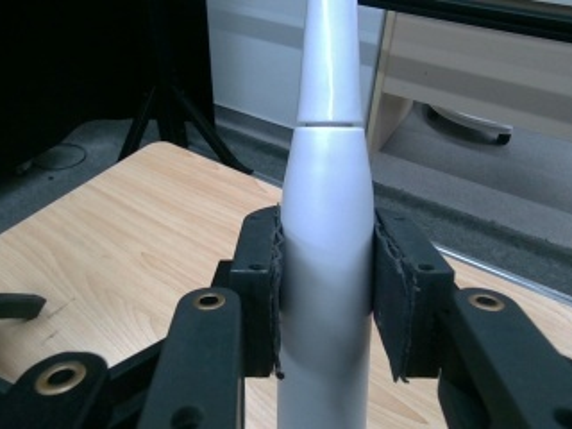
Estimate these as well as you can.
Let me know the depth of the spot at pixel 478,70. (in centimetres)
117.1 cm
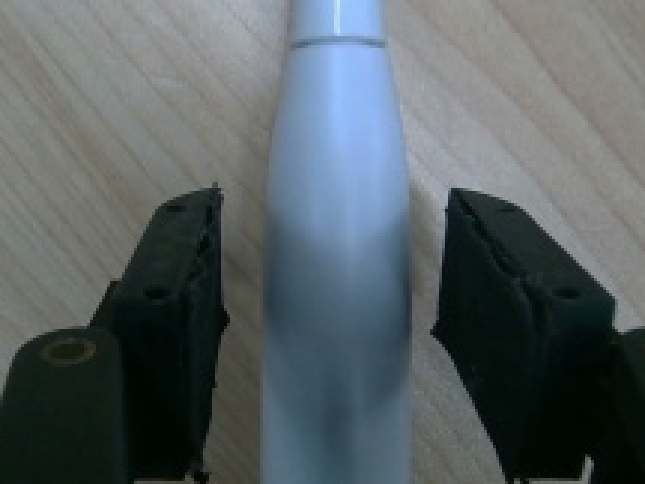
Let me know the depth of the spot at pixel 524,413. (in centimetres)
7.6 cm
